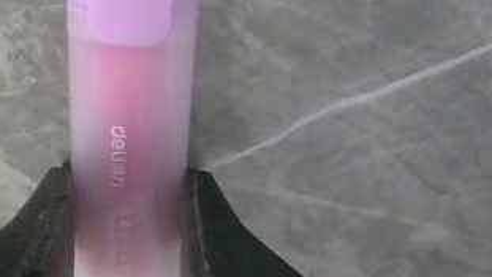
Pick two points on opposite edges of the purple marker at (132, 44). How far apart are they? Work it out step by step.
True size: about 2.2 cm
Opposite edges: (70, 44), (193, 44)
Size in the image = 193 - 70 = 123 px
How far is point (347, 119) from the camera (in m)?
0.147
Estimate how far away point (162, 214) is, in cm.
13.9
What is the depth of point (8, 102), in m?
0.143
